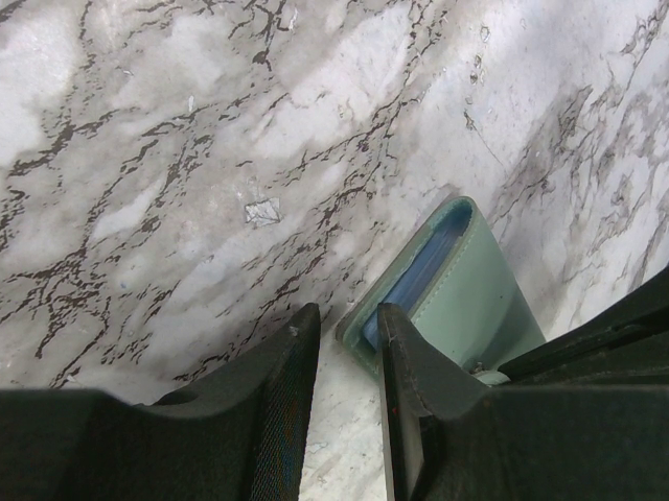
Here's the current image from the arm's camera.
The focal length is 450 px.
1. Tell me whether the spot at pixel (280, 378) is closer to the camera than the spot at pixel (450, 92).
(a) Yes
(b) No
a
2. What's the camera's distance to the spot at pixel (661, 122)?
(a) 0.31 m
(b) 0.15 m
a
3. Would you say the spot at pixel (585, 300) or the spot at pixel (457, 281) is farther from the camera?
(a) the spot at pixel (585, 300)
(b) the spot at pixel (457, 281)
a
4. Estimate the camera's range to the spot at pixel (237, 349).
(a) 0.14 m
(b) 0.07 m
a
5. I'm checking: the spot at pixel (572, 304) further than 0.2 m from the camera?
(a) No
(b) Yes
b
